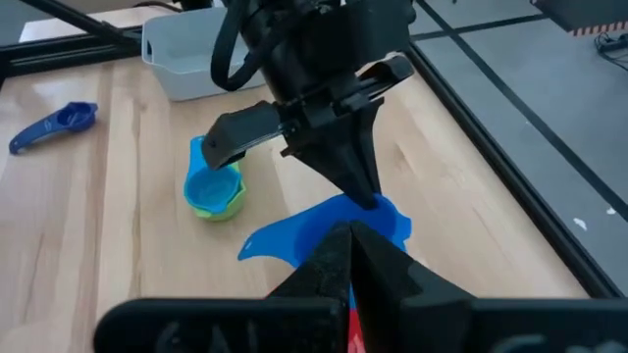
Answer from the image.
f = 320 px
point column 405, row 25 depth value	18 cm
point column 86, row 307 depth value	35 cm
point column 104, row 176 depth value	44 cm
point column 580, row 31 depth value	221 cm
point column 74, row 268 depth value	37 cm
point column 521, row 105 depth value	178 cm
